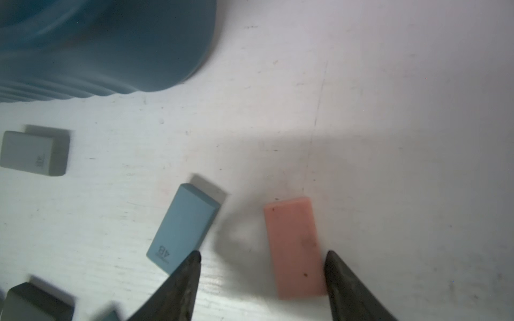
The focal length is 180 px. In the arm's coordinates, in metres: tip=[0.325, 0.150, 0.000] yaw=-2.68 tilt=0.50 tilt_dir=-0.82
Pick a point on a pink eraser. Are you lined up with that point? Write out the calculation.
Pink eraser: pixel (288, 215)
Spot straight below the gripper: (259, 262)
Offset right in the image ≈ 0.015 m
Offset up in the image ≈ 0.025 m
Image right, in the arm's axes = (cos(yaw), sin(yaw)) = (cos(-2.68), sin(-2.68)) = (-0.895, -0.445)
Image up, in the arm's axes = (-sin(yaw), cos(yaw)) = (0.445, -0.895)
Move = offset right × image right + offset up × image up = 0.015 × (-0.895, -0.445) + 0.025 × (0.445, -0.895) = (-0.002, -0.029) m
Target = tip + move = (0.325, 0.150) + (-0.002, -0.029) = (0.323, 0.121) m
Length of the move = √((-0.002)² + (-0.029)²) = 0.029 m
Lined up (within 0.02 m)? 0.029 ≥ 0.02, so no
